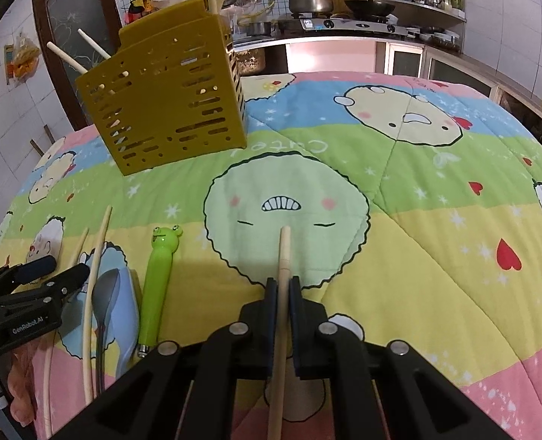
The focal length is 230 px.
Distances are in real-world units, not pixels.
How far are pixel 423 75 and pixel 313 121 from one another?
145.2cm

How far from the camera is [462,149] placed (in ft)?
0.53

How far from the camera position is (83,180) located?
24.0cm

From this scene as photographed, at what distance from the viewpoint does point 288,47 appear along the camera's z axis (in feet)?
2.70

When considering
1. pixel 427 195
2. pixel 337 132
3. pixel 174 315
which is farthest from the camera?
pixel 337 132

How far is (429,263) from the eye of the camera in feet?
0.36

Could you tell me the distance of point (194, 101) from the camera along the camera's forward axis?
0.18 m

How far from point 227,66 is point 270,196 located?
0.375 feet

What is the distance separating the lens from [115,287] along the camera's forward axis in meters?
0.12

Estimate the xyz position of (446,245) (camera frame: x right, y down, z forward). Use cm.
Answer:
(10.8, 1.5, 11.3)

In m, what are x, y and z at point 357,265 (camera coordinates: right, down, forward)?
(0.048, 0.025, 0.121)

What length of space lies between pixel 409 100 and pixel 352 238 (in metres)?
0.23

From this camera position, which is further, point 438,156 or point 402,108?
point 402,108

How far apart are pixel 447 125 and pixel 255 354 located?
0.28 meters

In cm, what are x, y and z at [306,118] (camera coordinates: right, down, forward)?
(3.7, -10.8, 22.8)

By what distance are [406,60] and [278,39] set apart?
79.5 centimetres

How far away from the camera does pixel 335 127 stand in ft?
0.68

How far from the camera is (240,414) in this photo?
3.15 inches

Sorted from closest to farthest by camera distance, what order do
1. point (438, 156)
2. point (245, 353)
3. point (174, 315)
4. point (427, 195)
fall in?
point (245, 353) < point (174, 315) < point (427, 195) < point (438, 156)

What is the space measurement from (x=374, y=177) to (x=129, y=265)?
192 millimetres

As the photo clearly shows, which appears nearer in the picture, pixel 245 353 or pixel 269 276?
pixel 245 353

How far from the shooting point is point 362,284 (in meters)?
0.11
